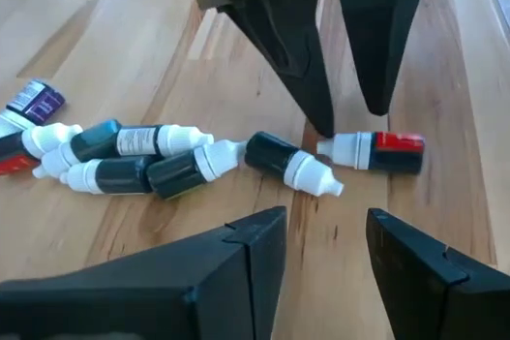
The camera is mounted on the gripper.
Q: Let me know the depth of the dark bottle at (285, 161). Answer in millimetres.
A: 148 millimetres from the camera.
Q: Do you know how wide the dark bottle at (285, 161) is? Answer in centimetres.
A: About 1.8 centimetres, judging by the image.
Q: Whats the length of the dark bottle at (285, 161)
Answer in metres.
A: It measures roughly 0.051 metres.
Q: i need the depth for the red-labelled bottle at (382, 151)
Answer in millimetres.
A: That's 147 millimetres.
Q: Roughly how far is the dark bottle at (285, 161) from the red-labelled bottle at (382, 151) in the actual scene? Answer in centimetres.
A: About 4.6 centimetres apart.
